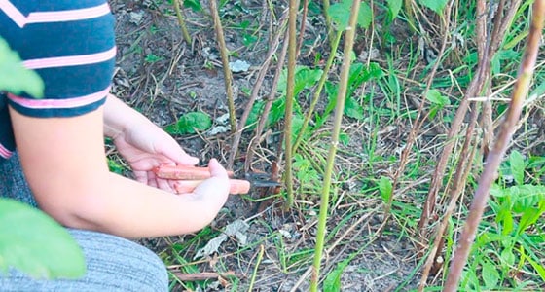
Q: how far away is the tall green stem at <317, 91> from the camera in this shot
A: 2.12 metres.
